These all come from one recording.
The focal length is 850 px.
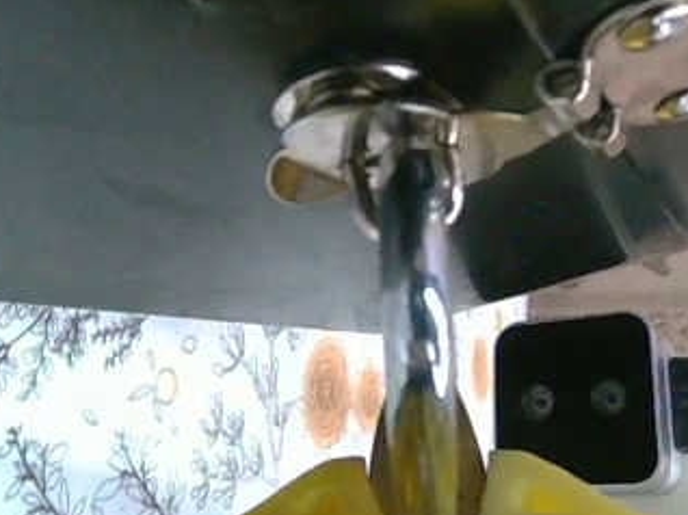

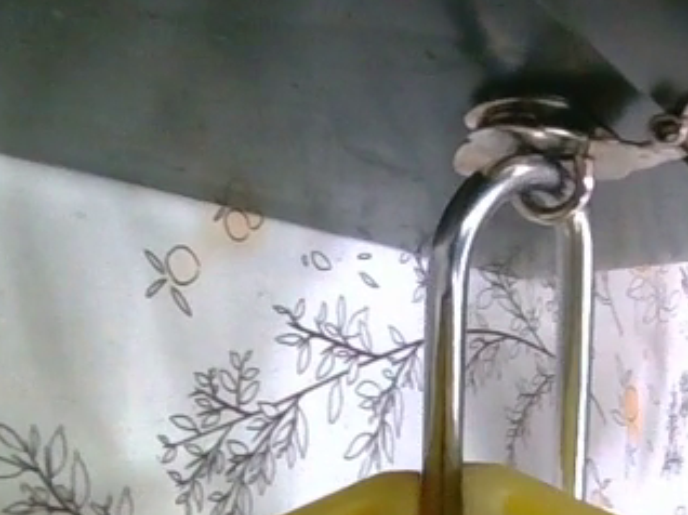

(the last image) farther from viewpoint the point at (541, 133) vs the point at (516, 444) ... The point at (516, 444)
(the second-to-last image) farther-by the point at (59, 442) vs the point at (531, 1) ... 114 millimetres
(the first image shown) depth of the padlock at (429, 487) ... 73 millimetres
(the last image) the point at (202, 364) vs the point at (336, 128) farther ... The point at (202, 364)
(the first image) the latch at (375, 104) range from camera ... 76 millimetres
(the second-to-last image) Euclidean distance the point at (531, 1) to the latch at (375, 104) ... 17 millimetres
